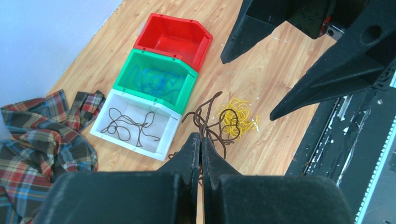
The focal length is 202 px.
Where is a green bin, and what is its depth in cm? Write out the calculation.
Location: (189, 86)
Edge pixels: (124, 65), (191, 91)
Size in the image = √((191 − 124)² + (91 − 65)²) = 72 px
Real size ≈ 18.4 cm
Distance from the camera = focal length × real size / size in the image = 202 × 18.4 / 72 = 51.6 cm
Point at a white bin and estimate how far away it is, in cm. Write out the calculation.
Location: (163, 123)
Edge pixels: (101, 109), (172, 138)
Size in the image = √((172 − 101)² + (138 − 109)²) = 77 px
Real size ≈ 18.4 cm
Distance from the camera = focal length × real size / size in the image = 202 × 18.4 / 77 = 48.3 cm
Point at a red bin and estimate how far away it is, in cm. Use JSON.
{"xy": [187, 33], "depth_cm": 57.1}
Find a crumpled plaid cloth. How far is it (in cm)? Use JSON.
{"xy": [37, 131], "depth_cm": 52.3}
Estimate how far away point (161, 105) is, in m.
0.469
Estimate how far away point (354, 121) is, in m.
0.470
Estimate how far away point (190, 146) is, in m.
0.116
